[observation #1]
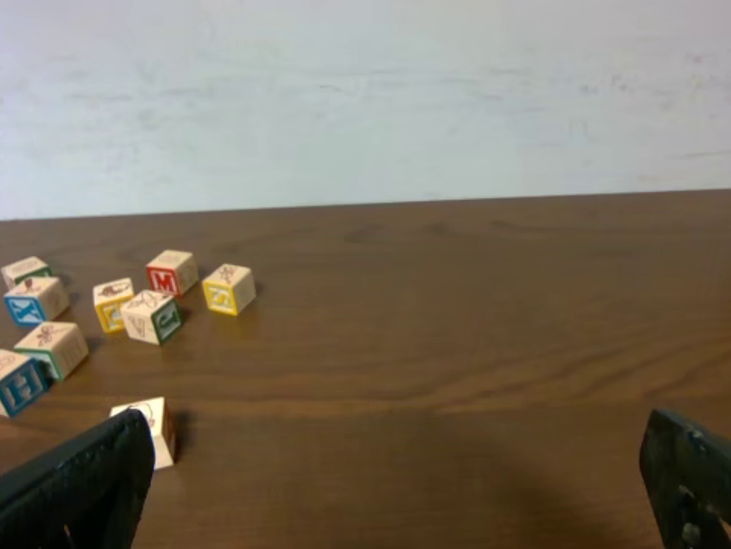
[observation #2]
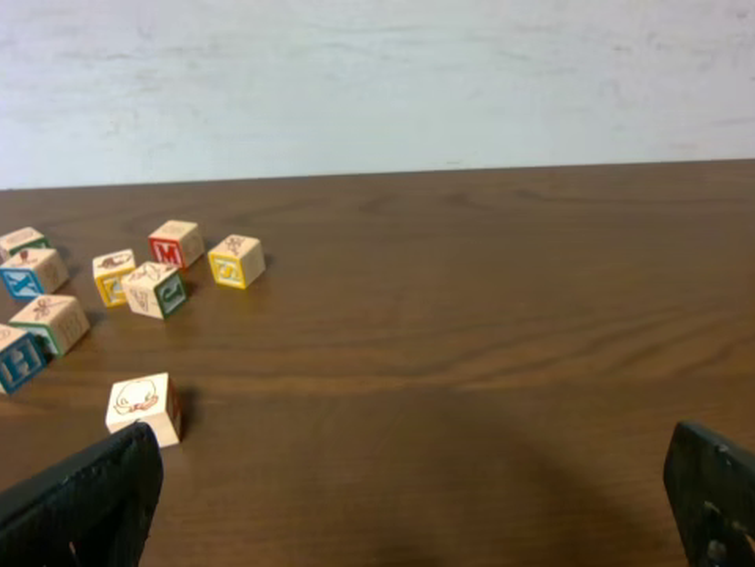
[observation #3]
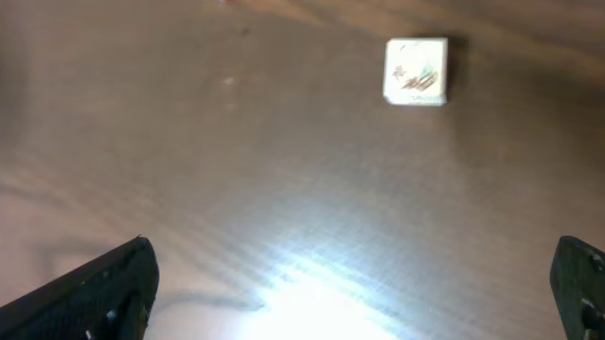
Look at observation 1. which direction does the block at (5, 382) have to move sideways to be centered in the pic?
right

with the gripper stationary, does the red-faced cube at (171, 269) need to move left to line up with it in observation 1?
nope

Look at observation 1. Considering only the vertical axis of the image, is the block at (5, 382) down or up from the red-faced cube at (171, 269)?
down

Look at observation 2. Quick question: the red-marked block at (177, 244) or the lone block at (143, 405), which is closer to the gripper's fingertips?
lone block

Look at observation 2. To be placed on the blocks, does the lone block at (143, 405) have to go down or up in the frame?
up

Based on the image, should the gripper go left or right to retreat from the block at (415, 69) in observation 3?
left

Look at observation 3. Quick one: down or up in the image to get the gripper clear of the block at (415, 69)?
down

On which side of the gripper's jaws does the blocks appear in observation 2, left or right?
left

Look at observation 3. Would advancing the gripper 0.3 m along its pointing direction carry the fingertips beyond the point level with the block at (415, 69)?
yep

